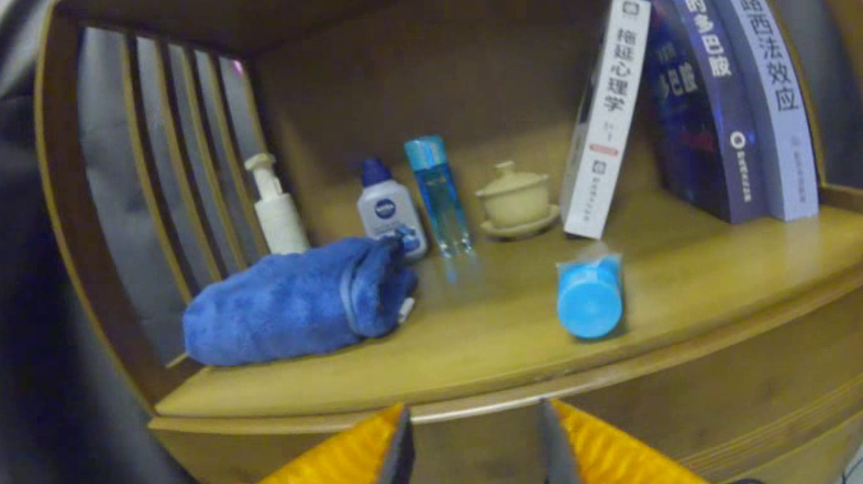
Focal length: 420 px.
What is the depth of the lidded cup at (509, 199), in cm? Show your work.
True size ≈ 7.1 cm
Edges: (480, 204), (549, 194)
Size in pixels = sqrt((549 - 480)^2 + (204 - 194)^2) = 70 px
Distance from the camera = focal length * true size / size in pixels = 420 * 7.1 / 70 = 42.6 cm
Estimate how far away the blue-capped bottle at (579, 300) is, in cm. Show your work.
True size ≈ 3.2 cm
Edges: (556, 303), (623, 295)
Size in pixels = sqrt((623 - 556)^2 + (303 - 295)^2) = 67 px
Distance from the camera = focal length * true size / size in pixels = 420 * 3.2 / 67 = 20.1 cm
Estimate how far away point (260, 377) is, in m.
0.238
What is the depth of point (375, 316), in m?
0.248
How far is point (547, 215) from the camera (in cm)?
41.9
